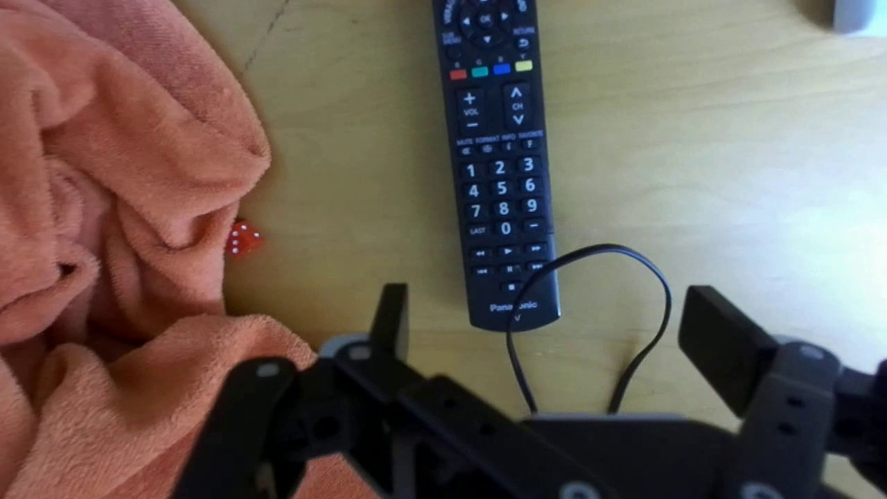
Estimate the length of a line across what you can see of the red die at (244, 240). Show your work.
Actual size ≈ 1.9 cm
Endpoints: (241, 255), (249, 223)
Apparent size = √((249 − 241)² + (255 − 223)²) = 33 px
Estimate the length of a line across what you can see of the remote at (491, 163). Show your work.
Actual size ≈ 4.8 cm
Endpoints: (451, 167), (547, 158)
Apparent size = √((547 − 451)² + (167 − 158)²) = 96 px
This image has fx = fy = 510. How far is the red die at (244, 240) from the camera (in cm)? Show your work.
Depth = focal length × actual size ÷ apparent size = 510 × 1.9 ÷ 33 = 29.4 cm
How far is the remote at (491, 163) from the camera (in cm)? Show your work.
Depth = focal length × actual size ÷ apparent size = 510 × 4.8 ÷ 96 = 25.5 cm
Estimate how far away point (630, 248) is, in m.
0.29
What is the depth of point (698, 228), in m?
0.28
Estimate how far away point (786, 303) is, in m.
0.29
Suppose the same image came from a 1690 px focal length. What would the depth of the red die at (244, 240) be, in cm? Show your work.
Depth = focal length × actual size ÷ apparent size = 1690 × 1.9 ÷ 33 = 97.3 cm
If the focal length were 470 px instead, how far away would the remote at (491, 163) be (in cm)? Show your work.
Depth = focal length × actual size ÷ apparent size = 470 × 4.8 ÷ 96 = 23.5 cm
